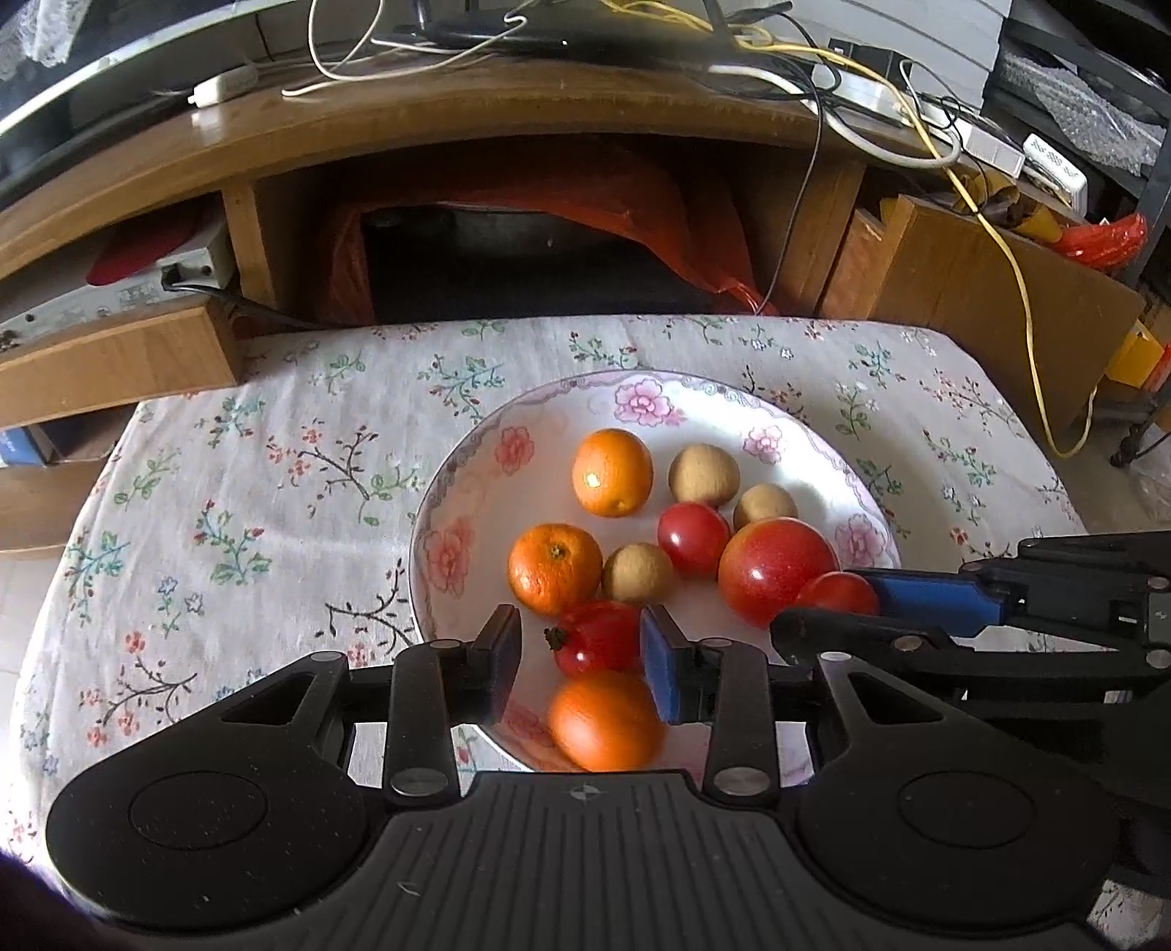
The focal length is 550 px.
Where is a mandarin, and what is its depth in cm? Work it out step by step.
Location: (612, 460)
Opposite edges: (612, 429), (612, 517)
Size in pixels = 517 − 429 = 88 px
Physical size ≈ 3.4 cm
Distance from the camera = focal length × physical size / size in pixels = 550 × 3.4 / 88 = 21.2 cm
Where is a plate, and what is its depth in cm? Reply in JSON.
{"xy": [502, 483], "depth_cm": 21.5}
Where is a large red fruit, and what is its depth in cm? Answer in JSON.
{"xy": [770, 559], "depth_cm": 17.2}
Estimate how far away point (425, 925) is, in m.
0.038
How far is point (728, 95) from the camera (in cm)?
25.2
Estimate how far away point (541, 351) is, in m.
0.297
